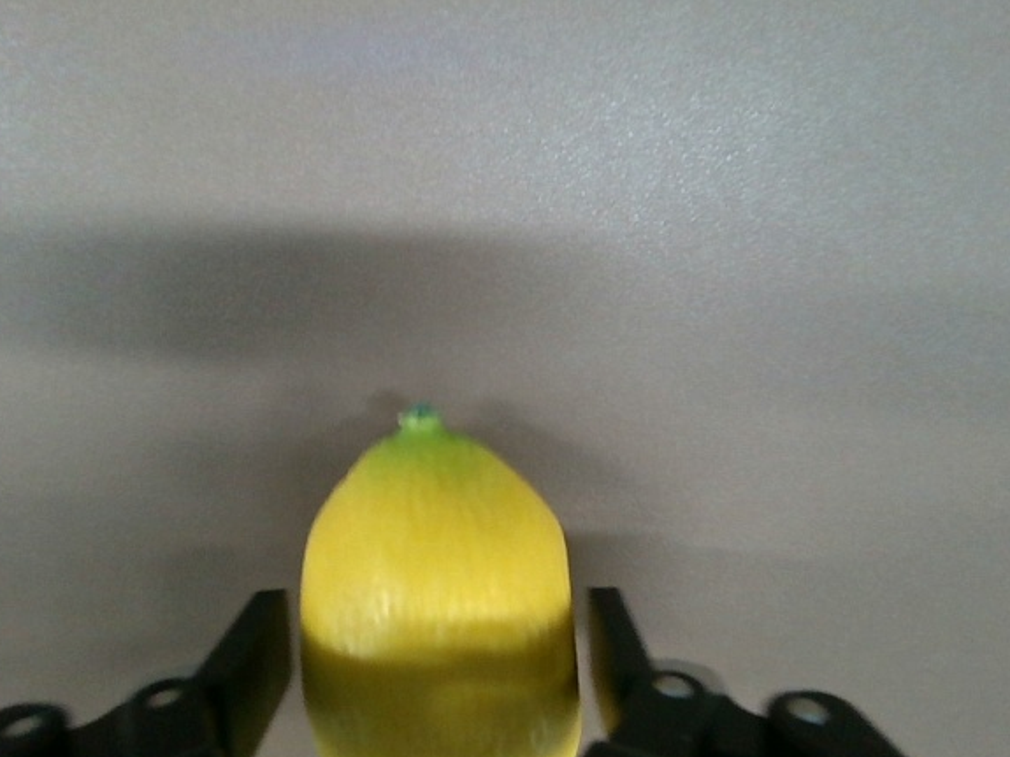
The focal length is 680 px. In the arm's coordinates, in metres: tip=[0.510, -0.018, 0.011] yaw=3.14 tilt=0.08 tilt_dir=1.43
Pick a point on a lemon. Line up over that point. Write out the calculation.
Lemon: at (438, 573)
Going straight down, the gripper lands at: (439, 611)
Offset right in the picture ≈ 0.003 m
Offset up in the picture ≈ 0.029 m
Picture right, in the arm's axes = (cos(yaw), sin(yaw)) = (cos(3.14), sin(3.14)) = (-1.000, 0.002)
Picture up, in the arm's axes = (-sin(yaw), cos(yaw)) = (-0.002, -1.000)
Move = offset right × picture right + offset up × picture up = 0.003 × (-1.000, 0.002) + 0.029 × (-0.002, -1.000) = (-0.003, -0.029) m
Target = tip + move = (0.510, -0.018) + (-0.003, -0.029) = (0.507, -0.047) m
Length of the move = √((-0.003)² + (-0.029)²) = 0.029 m
Lined up already (within 0.02 m)? 0.029 ≥ 0.02, so no
